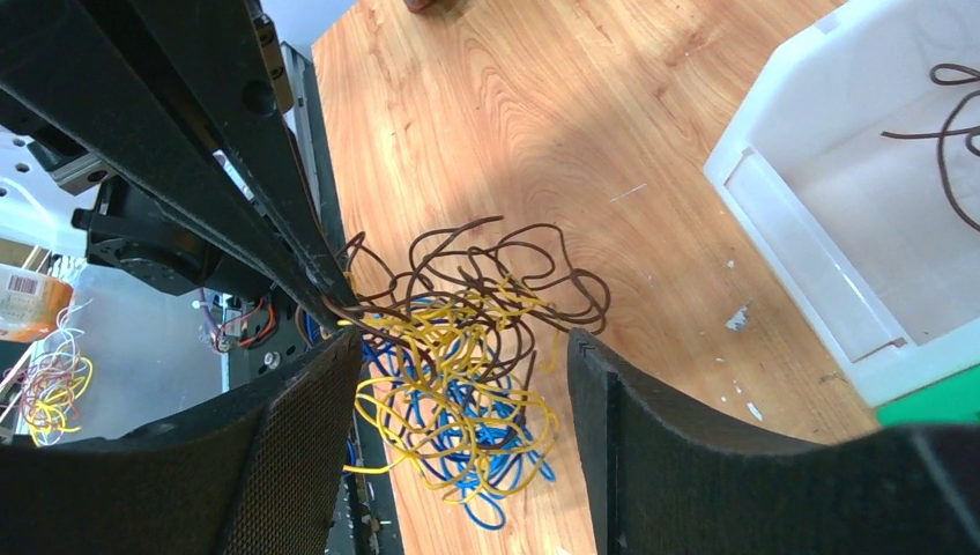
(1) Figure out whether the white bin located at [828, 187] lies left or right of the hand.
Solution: Right
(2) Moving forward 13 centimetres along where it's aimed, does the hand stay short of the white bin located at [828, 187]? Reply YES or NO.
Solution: NO
